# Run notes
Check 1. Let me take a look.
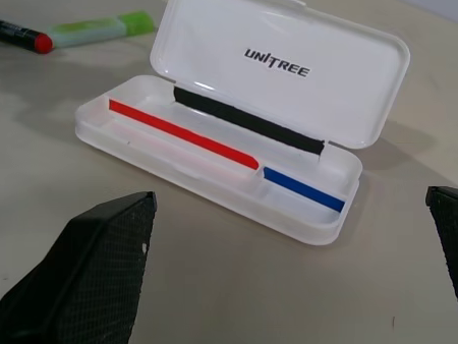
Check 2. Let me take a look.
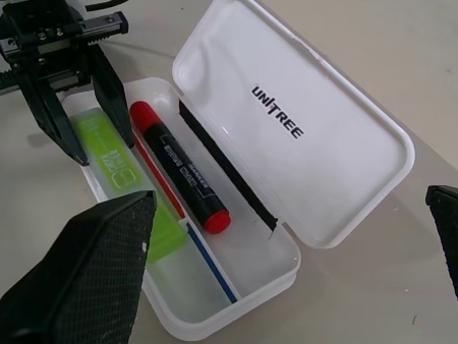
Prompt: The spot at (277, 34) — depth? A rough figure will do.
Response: 23 cm

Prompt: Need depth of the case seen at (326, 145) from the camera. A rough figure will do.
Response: 21 cm

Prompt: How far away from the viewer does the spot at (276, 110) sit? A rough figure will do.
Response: 23 cm

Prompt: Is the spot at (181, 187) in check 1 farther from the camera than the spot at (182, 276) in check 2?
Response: yes

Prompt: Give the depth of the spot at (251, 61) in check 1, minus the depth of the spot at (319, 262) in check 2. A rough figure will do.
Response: 4 cm

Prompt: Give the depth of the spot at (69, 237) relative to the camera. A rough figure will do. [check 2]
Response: 7 cm

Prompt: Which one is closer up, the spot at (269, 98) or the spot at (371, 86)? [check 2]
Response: the spot at (269, 98)

